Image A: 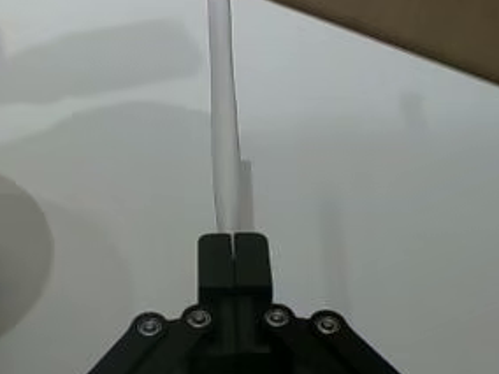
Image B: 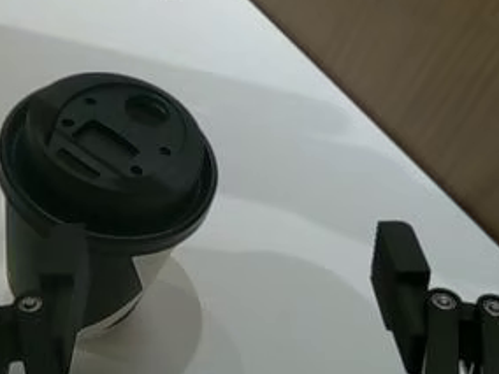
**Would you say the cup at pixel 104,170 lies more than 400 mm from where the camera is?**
nope

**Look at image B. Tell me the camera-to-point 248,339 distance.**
356 mm

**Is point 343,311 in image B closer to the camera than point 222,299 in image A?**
nope

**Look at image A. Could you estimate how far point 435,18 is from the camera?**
417 mm

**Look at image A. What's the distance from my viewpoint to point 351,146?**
302 mm

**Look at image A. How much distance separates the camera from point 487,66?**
430 mm

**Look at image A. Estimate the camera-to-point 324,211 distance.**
277 mm

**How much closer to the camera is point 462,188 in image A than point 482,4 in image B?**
130 mm

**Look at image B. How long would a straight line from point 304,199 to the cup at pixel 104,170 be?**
210 mm

